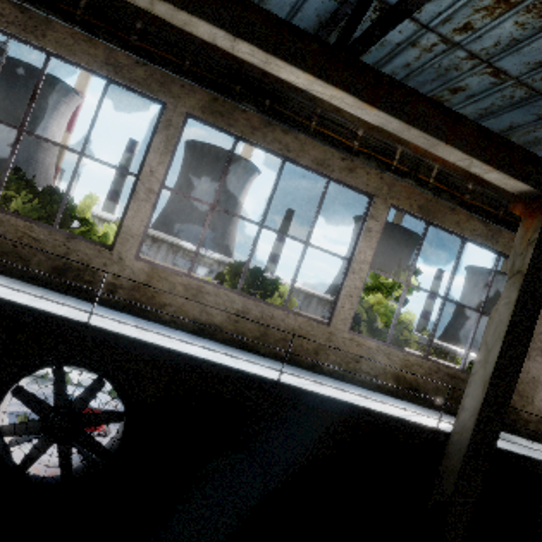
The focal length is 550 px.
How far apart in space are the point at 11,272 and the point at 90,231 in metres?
17.0

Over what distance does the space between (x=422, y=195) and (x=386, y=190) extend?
0.79 meters

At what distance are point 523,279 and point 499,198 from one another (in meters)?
3.82

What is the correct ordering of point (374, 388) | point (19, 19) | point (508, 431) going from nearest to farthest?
point (19, 19) < point (374, 388) < point (508, 431)

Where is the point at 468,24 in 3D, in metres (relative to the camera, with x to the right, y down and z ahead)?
(2.76, -3.41, 7.67)

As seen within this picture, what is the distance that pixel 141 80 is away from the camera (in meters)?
9.27

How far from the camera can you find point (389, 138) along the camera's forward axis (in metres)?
10.5

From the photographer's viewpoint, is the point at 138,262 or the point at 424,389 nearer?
the point at 138,262

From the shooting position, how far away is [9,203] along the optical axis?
2256 centimetres

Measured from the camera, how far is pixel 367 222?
34.2 ft

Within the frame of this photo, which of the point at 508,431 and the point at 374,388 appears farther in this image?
the point at 508,431

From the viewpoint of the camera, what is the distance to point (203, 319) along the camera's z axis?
9653mm

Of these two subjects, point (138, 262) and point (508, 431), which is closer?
point (138, 262)

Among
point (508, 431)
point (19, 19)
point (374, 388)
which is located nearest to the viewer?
point (19, 19)

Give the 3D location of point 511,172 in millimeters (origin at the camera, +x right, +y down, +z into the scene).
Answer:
(3399, -1374, 7643)

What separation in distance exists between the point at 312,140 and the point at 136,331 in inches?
189

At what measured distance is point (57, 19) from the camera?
29.1 feet

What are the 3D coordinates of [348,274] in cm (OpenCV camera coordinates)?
(148, 8, 1036)

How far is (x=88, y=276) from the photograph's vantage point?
9.14 metres

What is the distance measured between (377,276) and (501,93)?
66.3 ft

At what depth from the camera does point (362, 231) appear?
10461mm

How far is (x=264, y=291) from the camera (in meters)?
26.3

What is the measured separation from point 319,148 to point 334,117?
0.62 metres
